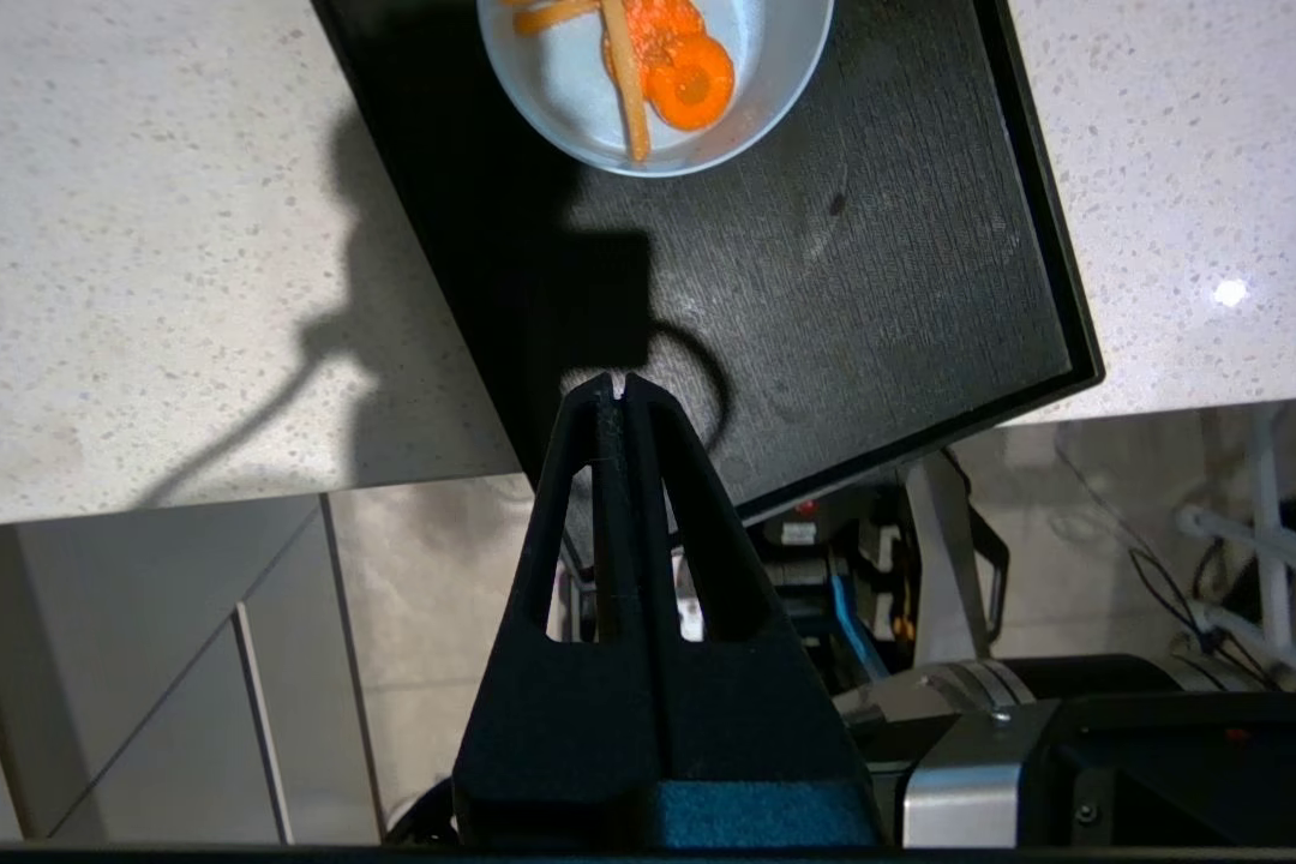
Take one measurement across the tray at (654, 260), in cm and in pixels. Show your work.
Real size ~ 27.0 cm
Opposite edges: (427, 260), (1073, 260)
Apparent size = 1073 - 427 = 646 px
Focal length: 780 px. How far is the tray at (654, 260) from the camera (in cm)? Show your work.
Distance = focal length * real size / apparent size = 780 * 27.0 / 646 = 32.6 cm
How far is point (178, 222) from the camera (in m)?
0.32
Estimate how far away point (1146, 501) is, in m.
1.24
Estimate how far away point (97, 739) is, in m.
0.53
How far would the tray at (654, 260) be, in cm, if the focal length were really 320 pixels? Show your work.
Distance = focal length * real size / apparent size = 320 * 27.0 / 646 = 13.4 cm
